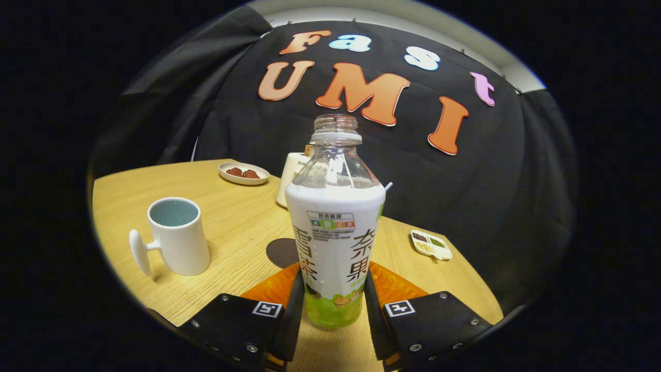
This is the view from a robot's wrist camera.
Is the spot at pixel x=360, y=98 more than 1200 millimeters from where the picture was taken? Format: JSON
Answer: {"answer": false}
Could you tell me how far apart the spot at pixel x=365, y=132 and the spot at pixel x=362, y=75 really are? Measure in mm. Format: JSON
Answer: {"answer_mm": 312}
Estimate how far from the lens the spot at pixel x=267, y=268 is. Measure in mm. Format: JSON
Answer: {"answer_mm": 226}
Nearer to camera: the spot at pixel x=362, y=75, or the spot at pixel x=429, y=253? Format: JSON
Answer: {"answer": "spot at pixel x=429, y=253"}
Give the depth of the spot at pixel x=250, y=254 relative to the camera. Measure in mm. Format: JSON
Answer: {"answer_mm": 241}
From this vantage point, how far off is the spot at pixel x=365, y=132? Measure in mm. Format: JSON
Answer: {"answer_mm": 627}
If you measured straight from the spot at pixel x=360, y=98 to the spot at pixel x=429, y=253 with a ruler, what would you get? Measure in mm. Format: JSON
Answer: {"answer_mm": 686}
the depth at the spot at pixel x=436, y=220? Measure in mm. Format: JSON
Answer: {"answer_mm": 666}
